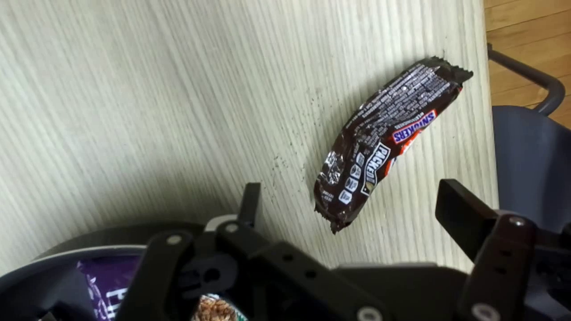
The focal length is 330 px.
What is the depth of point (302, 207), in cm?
23.6
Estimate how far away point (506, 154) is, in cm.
53.6
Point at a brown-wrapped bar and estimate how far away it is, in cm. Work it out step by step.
Position in the image: (381, 129)
Endpoints: (316, 211), (443, 59)
Apparent size = sqrt((443 - 316)**2 + (211 - 59)**2) = 198 px
Actual size ~ 12.3 cm
Depth = focal length * actual size / apparent size = 330 * 12.3 / 198 = 20.5 cm
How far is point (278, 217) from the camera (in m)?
0.238
